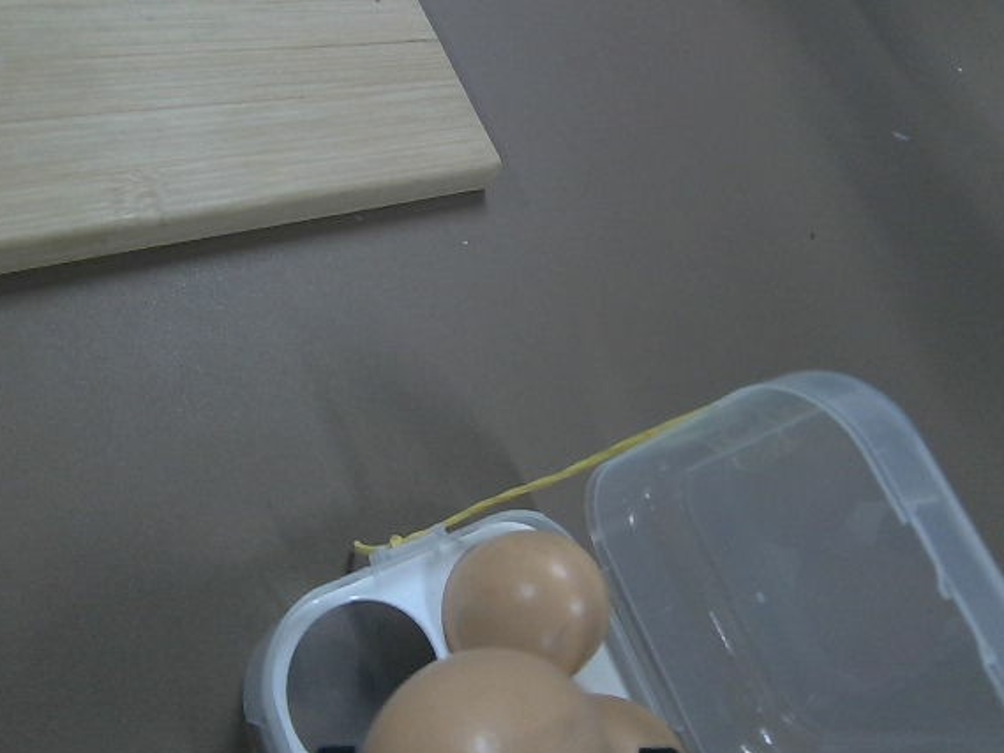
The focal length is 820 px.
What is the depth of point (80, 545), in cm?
22.2
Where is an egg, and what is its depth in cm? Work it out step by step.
Location: (528, 593)
Edges: (448, 580), (609, 612)
Span in pixels = √((609 − 448)² + (612 − 580)²) = 164 px
Physical span ≈ 4.3 cm
Depth = focal length × physical span / span in pixels = 820 × 4.3 / 164 = 21.5 cm
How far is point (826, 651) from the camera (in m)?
0.209
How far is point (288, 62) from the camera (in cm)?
30.3
